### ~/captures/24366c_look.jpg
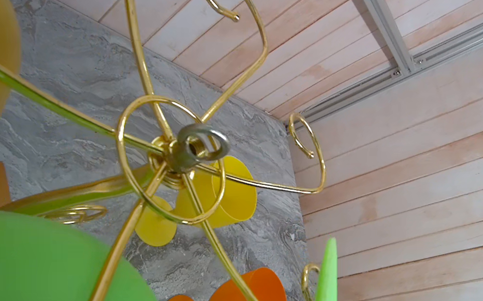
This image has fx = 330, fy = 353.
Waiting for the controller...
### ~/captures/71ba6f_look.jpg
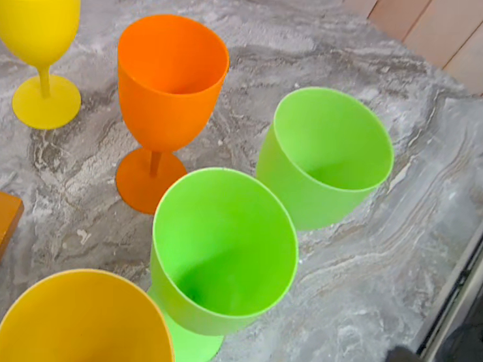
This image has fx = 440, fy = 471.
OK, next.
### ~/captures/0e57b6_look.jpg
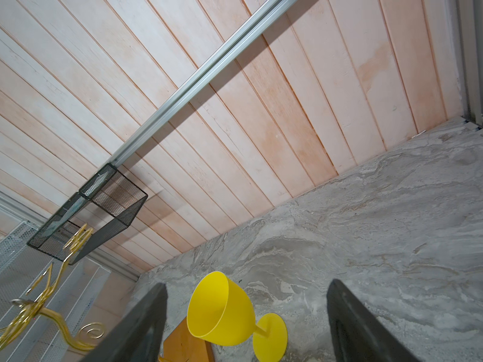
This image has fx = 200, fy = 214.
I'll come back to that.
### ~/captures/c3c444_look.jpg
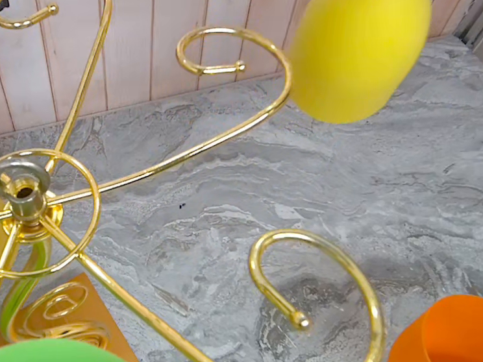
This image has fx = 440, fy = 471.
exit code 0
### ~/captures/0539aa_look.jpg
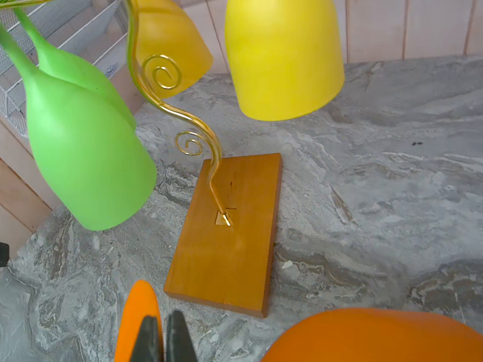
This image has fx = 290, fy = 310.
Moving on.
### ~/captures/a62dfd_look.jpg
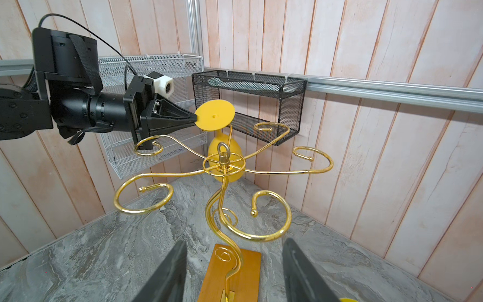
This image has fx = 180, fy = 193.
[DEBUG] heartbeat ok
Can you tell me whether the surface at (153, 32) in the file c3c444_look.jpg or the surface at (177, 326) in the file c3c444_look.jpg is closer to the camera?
The surface at (177, 326) in the file c3c444_look.jpg
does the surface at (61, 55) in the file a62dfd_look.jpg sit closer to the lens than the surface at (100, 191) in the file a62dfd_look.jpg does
Yes
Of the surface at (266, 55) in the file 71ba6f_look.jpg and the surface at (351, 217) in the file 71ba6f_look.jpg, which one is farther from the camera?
The surface at (266, 55) in the file 71ba6f_look.jpg
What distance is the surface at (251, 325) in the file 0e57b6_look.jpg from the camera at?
319 mm
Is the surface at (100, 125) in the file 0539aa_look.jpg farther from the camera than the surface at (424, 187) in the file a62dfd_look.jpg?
No
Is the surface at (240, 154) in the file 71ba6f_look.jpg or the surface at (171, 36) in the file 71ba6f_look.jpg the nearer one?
The surface at (171, 36) in the file 71ba6f_look.jpg
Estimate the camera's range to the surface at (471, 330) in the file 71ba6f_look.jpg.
455 mm
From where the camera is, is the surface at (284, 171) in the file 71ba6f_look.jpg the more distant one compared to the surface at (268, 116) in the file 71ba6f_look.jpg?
No
